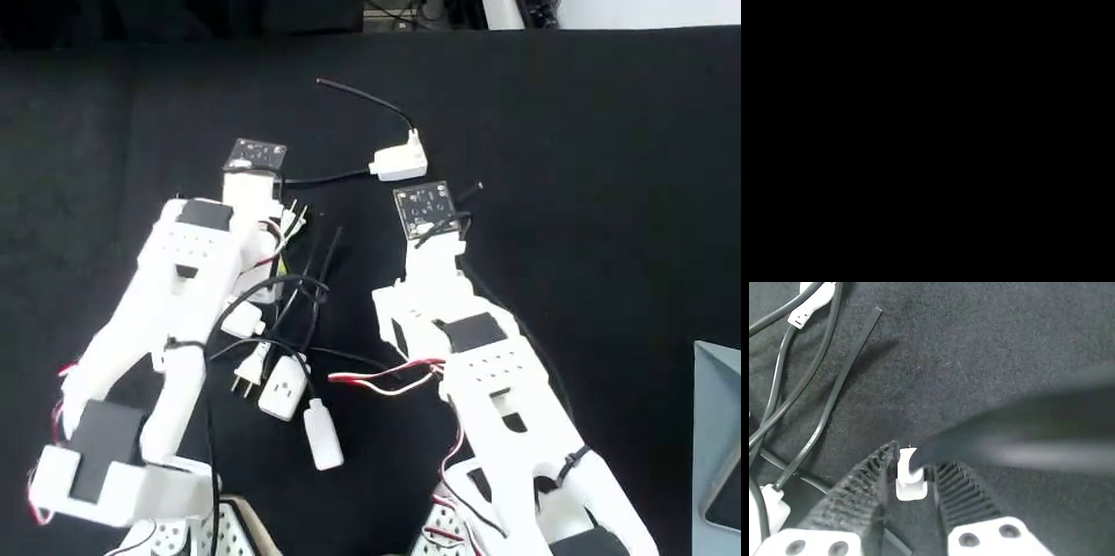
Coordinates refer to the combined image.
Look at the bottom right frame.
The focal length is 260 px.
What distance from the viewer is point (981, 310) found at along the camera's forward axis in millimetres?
173

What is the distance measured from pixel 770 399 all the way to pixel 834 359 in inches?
1.98

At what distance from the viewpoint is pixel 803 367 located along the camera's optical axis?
17.6 centimetres

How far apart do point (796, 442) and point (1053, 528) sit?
0.17m

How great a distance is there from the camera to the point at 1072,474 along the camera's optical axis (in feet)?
0.53

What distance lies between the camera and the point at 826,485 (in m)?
0.17

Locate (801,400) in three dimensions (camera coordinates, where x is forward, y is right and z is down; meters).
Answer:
(0.174, -0.085, -0.010)

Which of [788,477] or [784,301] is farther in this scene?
[784,301]

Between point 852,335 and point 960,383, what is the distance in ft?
0.26

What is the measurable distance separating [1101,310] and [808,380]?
0.20 meters

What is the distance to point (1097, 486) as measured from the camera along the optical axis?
0.519ft

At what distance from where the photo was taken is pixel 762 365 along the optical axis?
178 mm

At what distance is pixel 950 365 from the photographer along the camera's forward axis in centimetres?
17.0

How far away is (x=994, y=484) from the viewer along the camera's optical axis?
0.530ft

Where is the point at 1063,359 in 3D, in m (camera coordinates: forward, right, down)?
(0.166, 0.086, -0.035)
